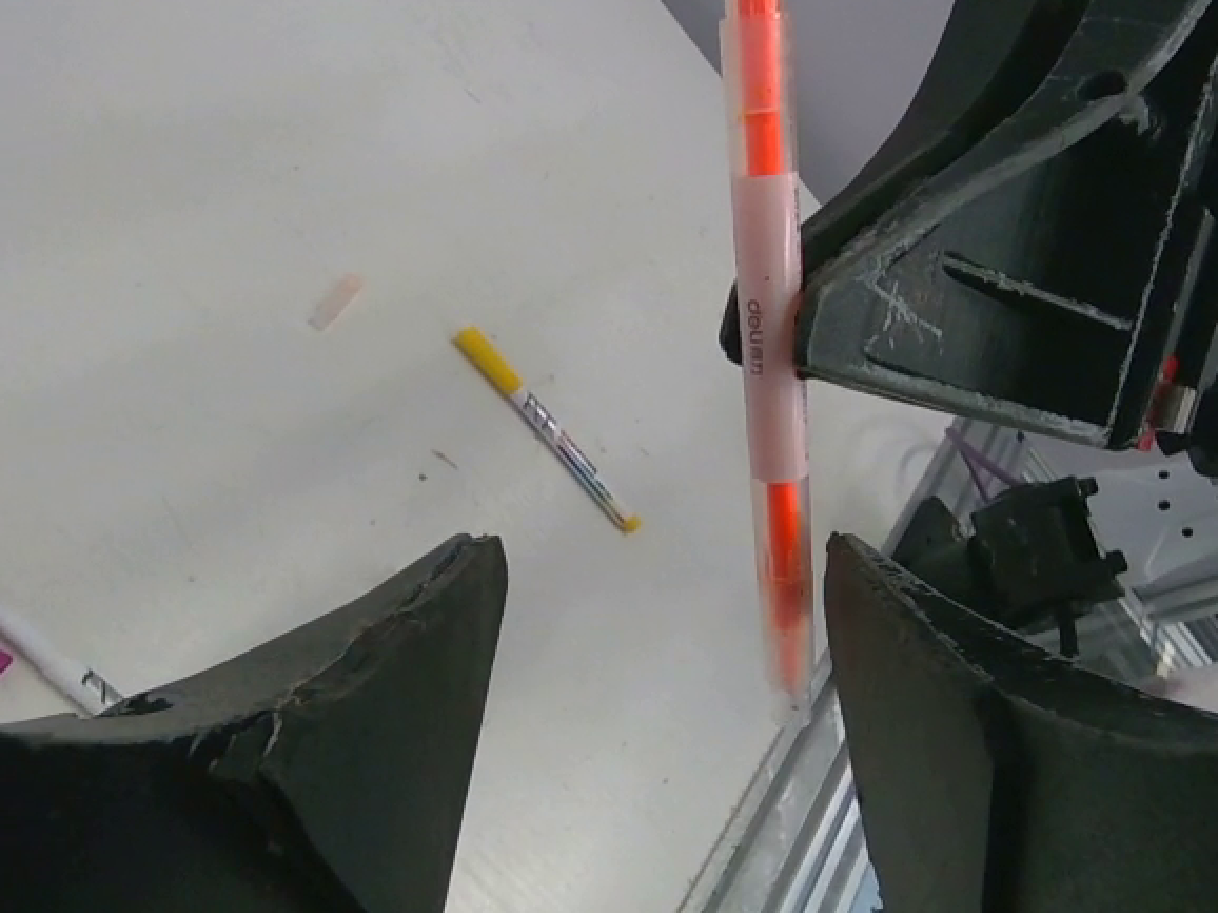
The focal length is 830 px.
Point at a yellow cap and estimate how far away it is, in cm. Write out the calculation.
Position in the image: (473, 340)
Endpoints: (462, 330), (513, 391)
Apparent size = √((513 − 462)² + (391 − 330)²) = 80 px
True size ≈ 4.2 cm
Distance = focal length × true size ÷ apparent size = 830 × 4.2 ÷ 80 = 43.6 cm
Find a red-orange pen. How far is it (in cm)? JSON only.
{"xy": [757, 70], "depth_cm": 11.6}
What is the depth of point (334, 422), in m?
0.381
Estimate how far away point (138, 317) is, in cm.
34.7
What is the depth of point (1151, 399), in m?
0.163
